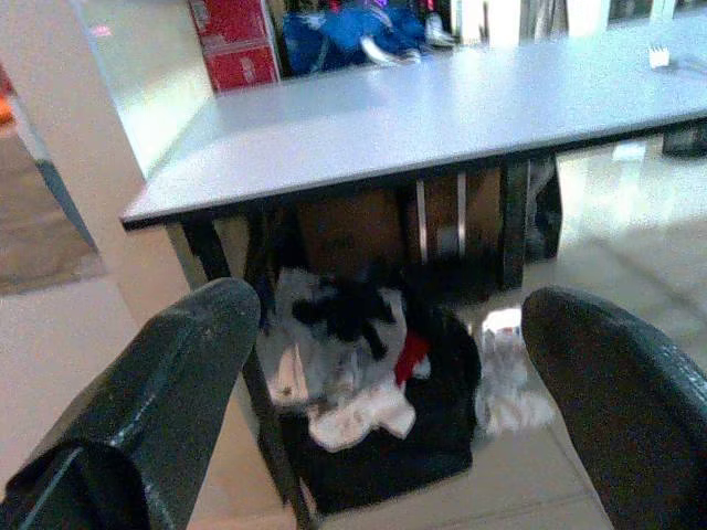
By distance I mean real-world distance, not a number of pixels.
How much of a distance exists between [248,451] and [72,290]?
0.42 metres

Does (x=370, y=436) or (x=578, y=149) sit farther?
(x=370, y=436)

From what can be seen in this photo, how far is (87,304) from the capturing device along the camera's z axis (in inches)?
24.42

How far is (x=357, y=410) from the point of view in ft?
2.65

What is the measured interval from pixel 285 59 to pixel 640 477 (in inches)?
48.68

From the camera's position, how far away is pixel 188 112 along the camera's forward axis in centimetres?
78.6

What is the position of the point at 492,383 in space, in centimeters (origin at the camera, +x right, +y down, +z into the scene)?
(31.5, 29.0, 108.6)

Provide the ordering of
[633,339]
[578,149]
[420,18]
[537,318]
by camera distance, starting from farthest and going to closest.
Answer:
[420,18] → [578,149] → [537,318] → [633,339]

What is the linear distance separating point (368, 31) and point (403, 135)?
2.333 feet

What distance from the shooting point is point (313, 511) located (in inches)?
35.56

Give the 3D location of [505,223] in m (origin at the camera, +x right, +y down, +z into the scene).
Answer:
(0.409, -0.115, 1.281)

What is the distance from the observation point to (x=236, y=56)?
39.79 inches

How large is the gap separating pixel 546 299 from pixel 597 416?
25 mm

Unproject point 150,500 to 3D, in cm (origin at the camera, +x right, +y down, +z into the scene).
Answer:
(-2.9, 3.2, 6.0)

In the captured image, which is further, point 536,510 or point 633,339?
point 536,510

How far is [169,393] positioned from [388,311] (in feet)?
3.18

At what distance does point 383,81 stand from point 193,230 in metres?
0.55

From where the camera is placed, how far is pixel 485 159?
0.46 meters

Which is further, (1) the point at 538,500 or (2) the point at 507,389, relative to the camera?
(2) the point at 507,389

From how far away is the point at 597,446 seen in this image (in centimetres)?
7.8

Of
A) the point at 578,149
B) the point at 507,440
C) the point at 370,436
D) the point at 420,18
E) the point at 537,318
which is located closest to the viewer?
the point at 537,318

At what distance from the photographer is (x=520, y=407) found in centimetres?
102.4

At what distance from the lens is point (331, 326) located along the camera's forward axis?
0.95 m
